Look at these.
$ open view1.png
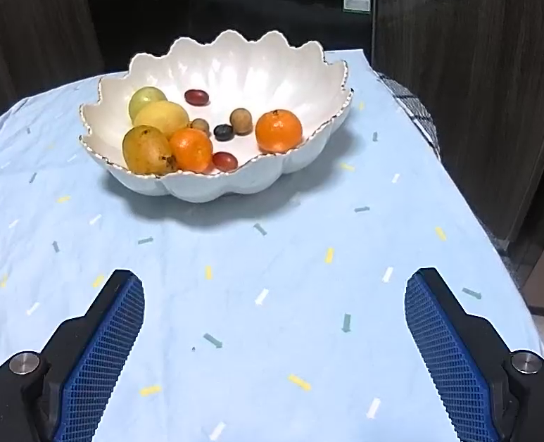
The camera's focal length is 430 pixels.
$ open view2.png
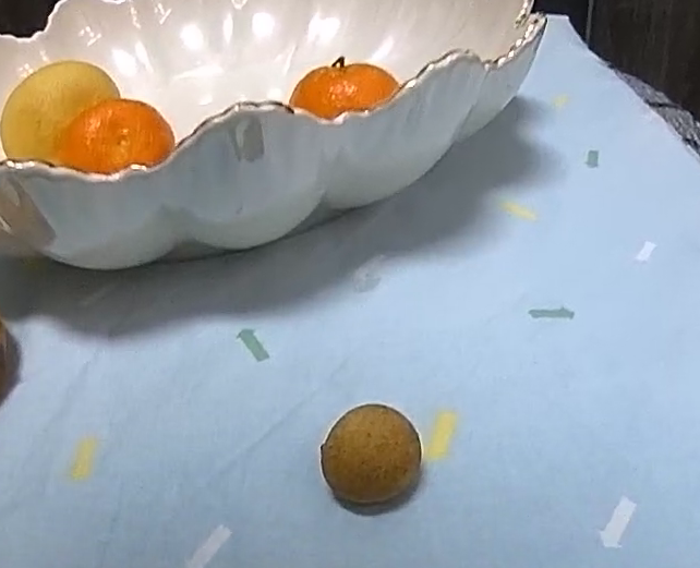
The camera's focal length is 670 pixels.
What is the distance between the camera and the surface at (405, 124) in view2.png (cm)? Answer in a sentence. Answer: That's 19.5 cm.
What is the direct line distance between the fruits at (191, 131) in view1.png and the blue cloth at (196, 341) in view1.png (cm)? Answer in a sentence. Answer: It comes to 20.1 cm.
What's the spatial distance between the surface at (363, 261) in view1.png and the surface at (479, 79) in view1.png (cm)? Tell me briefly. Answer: Best guess: 44.8 cm.
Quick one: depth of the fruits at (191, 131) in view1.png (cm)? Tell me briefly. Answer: 40.5 cm from the camera.
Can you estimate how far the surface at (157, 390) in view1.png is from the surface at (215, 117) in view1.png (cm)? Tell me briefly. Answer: About 32.5 cm apart.
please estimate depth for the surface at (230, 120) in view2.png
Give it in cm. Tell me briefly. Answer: Maybe 16.3 cm.
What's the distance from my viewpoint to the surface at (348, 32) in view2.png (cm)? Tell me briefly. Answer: Maybe 35.8 cm.
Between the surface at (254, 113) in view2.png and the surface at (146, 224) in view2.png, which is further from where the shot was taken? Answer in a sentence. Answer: The surface at (146, 224) in view2.png is farther.
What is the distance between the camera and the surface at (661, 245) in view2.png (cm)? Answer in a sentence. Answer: I'd say 22.4 cm.
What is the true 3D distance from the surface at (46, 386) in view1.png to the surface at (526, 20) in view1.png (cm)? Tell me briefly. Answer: Close to 68.3 cm.
